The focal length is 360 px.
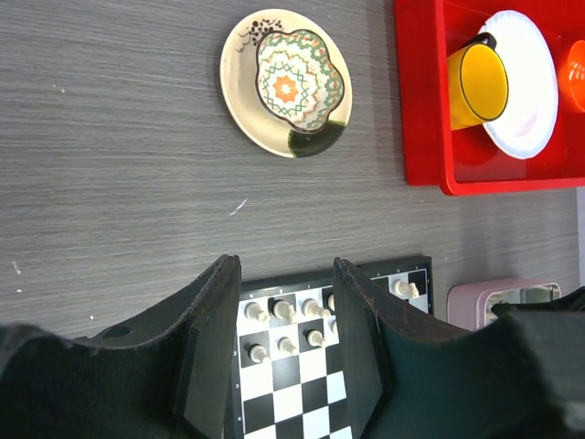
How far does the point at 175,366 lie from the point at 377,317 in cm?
4.5

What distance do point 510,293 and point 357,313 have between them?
1.887ft

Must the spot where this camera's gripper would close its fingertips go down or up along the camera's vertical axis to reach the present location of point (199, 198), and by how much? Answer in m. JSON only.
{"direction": "up", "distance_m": 0.039}

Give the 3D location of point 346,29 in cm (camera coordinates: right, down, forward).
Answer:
(6.3, -22.6, 42.0)

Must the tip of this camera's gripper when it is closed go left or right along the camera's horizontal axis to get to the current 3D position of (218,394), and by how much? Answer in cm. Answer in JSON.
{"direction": "left", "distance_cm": 1.8}

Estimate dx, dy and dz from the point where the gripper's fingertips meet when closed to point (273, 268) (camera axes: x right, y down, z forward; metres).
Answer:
(-0.017, 0.031, 0.224)

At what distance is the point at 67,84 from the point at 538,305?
1.855 ft

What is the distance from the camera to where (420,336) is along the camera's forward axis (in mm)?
68

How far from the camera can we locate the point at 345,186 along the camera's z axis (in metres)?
0.417

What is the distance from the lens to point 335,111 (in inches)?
15.54

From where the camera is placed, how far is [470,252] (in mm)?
524

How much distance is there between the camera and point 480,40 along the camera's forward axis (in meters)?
0.431

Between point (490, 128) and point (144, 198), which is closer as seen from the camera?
point (144, 198)

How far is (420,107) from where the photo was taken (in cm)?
41.9

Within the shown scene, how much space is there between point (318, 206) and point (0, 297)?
0.956 ft

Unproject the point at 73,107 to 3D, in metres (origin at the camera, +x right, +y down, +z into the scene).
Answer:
(-0.180, -0.093, 0.290)

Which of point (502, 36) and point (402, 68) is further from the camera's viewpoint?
point (502, 36)

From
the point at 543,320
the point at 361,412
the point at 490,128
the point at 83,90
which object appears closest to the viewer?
the point at 543,320

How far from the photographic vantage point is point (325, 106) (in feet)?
1.209

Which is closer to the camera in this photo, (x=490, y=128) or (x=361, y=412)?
(x=361, y=412)

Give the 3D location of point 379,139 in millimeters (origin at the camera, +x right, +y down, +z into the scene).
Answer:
(107, -101, 443)

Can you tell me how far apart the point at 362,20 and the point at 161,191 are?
1.035 feet

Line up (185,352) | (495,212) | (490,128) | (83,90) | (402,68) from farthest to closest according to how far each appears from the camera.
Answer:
1. (495,212)
2. (490,128)
3. (402,68)
4. (83,90)
5. (185,352)

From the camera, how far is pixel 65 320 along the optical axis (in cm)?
28.6

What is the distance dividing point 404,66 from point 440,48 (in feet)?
0.199

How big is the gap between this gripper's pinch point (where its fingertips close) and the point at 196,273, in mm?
209

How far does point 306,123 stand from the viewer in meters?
0.366
